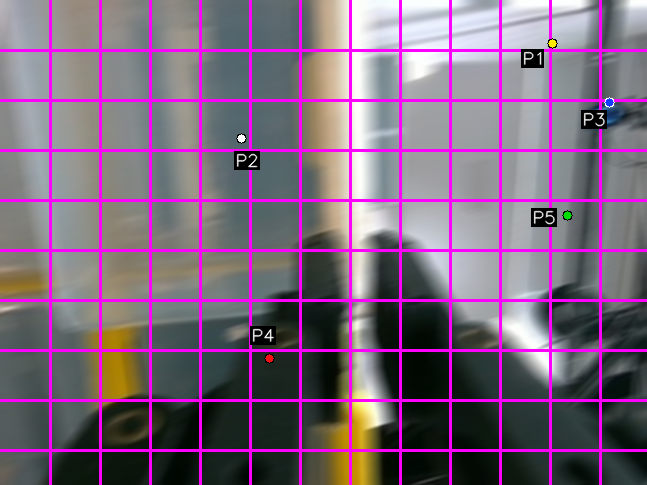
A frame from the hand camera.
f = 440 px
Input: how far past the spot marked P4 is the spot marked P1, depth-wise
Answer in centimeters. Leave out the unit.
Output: 165
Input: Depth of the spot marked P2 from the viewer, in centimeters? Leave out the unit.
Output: 16
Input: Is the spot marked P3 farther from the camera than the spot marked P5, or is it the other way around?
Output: spot marked P5
